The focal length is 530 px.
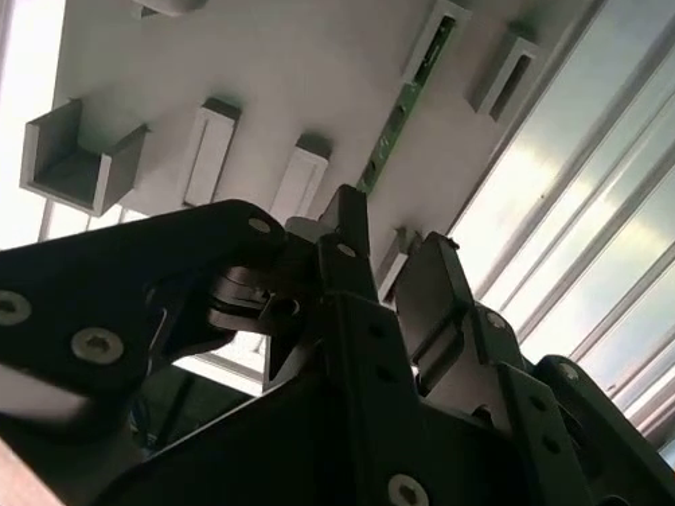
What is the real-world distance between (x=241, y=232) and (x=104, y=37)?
0.617ft

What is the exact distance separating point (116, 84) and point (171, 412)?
123.2 centimetres

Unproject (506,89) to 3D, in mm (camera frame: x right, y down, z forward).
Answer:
(73, -70, 228)

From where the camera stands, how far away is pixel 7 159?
290 mm

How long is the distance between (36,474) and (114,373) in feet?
0.046

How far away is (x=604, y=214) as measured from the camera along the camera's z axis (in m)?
0.279

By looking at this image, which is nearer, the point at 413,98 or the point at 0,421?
the point at 0,421

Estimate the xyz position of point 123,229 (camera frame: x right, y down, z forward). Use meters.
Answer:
(-0.037, -0.004, 0.094)

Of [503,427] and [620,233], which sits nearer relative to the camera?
[503,427]

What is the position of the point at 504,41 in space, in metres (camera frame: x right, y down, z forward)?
(0.074, -0.093, 0.232)

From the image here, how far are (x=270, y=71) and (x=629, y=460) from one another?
0.697ft

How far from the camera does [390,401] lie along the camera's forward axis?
78 mm

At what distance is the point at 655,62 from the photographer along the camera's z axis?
0.786ft

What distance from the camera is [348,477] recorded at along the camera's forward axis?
0.067m

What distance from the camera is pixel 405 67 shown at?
244mm

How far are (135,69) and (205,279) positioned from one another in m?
0.189

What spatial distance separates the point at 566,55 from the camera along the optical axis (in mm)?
241

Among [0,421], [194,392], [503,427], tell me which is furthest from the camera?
[194,392]

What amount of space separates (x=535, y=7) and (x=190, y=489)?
23.6cm

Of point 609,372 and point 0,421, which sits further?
point 609,372

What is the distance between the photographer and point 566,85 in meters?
0.248

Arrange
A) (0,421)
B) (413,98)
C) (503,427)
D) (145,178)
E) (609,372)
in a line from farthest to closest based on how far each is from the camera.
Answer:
(609,372) > (145,178) > (413,98) > (503,427) > (0,421)

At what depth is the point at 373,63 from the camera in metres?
0.243
